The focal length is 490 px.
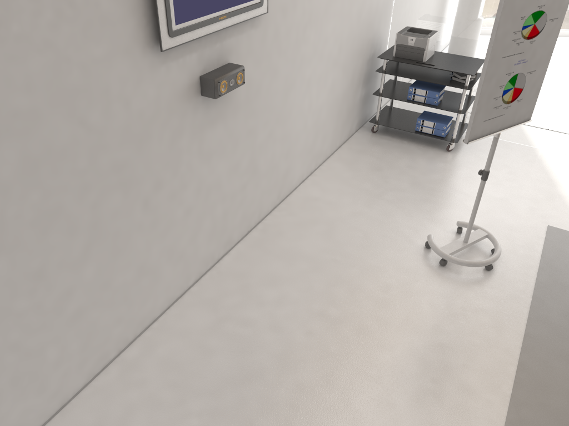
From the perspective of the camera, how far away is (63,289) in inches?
95.0

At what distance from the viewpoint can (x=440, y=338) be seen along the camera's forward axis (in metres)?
3.12

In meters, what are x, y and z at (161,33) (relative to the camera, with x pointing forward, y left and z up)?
(2.40, 0.60, 0.88)

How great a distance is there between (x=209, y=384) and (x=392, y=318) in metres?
1.25

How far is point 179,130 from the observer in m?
2.82

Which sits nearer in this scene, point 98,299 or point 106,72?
point 106,72

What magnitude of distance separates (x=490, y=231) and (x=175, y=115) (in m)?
2.76

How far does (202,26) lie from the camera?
104 inches

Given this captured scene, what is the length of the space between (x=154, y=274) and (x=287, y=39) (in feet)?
6.30

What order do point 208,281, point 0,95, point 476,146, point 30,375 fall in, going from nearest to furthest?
point 0,95
point 30,375
point 208,281
point 476,146

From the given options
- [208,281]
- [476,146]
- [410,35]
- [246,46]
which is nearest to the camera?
[246,46]

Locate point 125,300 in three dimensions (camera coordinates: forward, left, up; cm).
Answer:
(286, 92, -51)

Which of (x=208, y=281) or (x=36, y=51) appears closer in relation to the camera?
(x=36, y=51)

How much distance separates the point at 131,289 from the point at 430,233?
2397 mm

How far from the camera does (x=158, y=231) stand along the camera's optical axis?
115 inches

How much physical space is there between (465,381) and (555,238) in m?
1.81

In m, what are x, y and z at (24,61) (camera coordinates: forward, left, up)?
(1.88, 0.99, 0.58)

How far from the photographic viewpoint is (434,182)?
4697 millimetres

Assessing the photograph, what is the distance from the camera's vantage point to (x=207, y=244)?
3.48 metres

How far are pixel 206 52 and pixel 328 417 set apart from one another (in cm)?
215

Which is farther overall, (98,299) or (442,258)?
(442,258)

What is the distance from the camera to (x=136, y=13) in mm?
2292

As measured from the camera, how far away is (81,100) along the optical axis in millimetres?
2167
